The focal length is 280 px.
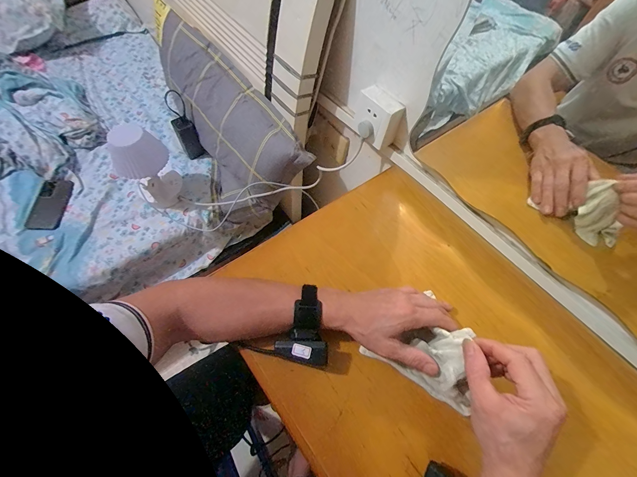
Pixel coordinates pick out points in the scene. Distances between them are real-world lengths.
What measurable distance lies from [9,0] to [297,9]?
135.9 cm

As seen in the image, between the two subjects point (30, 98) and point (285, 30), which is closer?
point (285, 30)

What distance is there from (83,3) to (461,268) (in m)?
1.831

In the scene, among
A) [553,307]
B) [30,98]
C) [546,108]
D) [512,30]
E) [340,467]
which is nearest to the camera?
[340,467]

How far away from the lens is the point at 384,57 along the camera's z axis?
1.690 ft

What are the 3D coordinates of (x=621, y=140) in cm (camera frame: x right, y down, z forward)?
(84.7, -27.4, 79.5)

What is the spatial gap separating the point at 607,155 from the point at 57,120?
1.707m

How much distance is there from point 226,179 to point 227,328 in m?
0.606

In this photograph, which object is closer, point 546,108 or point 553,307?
point 553,307

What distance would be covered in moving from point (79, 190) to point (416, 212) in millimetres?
992

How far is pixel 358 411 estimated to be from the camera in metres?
0.374

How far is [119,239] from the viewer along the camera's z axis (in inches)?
32.20

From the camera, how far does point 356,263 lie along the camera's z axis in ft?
1.577

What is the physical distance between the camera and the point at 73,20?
1.212 meters

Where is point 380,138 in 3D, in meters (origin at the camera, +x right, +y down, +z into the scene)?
(0.125, -0.202, 0.572)

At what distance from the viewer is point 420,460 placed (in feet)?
1.145

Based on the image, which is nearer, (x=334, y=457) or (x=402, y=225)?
(x=334, y=457)

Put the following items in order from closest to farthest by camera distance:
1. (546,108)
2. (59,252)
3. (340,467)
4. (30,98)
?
1. (340,467)
2. (546,108)
3. (59,252)
4. (30,98)

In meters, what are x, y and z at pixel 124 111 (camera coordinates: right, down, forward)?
(-0.738, -0.485, 1.083)

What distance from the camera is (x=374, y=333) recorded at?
1.191ft

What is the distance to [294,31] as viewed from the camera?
0.567 metres

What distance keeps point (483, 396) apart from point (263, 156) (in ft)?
2.082

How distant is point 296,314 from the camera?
0.375 metres
